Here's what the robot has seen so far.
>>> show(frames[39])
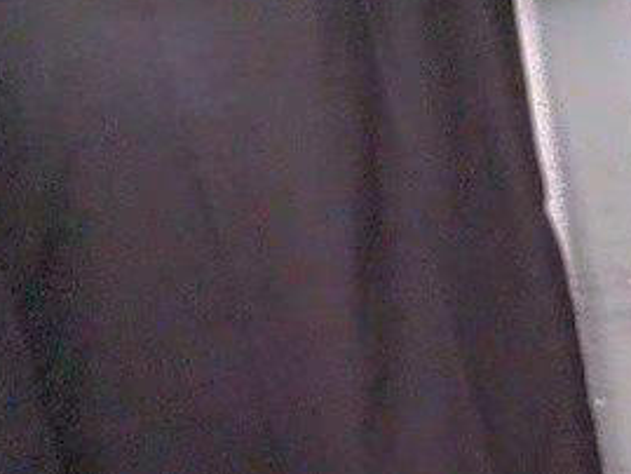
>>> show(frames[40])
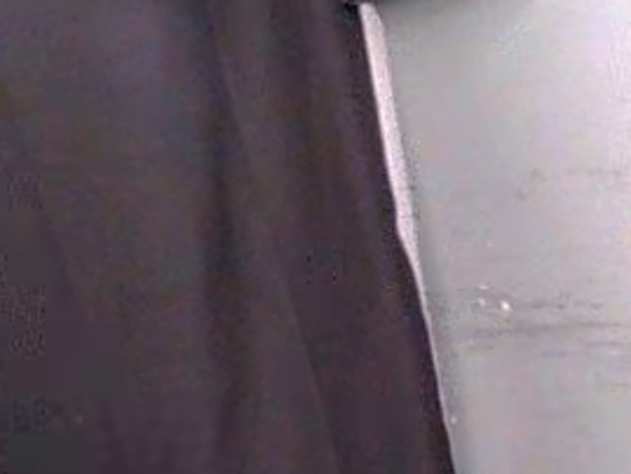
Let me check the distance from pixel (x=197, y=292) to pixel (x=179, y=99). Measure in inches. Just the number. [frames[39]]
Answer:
6.5
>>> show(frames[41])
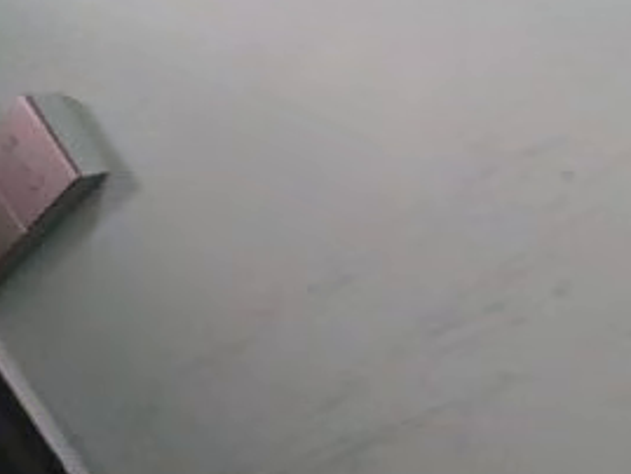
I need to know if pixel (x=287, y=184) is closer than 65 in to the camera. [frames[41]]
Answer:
Yes
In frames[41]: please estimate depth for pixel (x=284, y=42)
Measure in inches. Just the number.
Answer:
29.5
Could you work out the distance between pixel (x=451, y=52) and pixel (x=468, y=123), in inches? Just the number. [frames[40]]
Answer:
2.5
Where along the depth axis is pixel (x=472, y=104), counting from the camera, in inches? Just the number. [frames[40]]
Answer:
32.5
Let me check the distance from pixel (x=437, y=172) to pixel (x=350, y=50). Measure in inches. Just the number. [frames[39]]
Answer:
5.3
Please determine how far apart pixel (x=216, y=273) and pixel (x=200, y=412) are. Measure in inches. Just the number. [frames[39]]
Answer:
5.0
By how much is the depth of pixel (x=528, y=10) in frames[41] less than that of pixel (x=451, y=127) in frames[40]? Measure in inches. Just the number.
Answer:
7.7
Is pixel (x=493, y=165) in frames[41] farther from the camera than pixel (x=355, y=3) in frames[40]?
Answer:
No
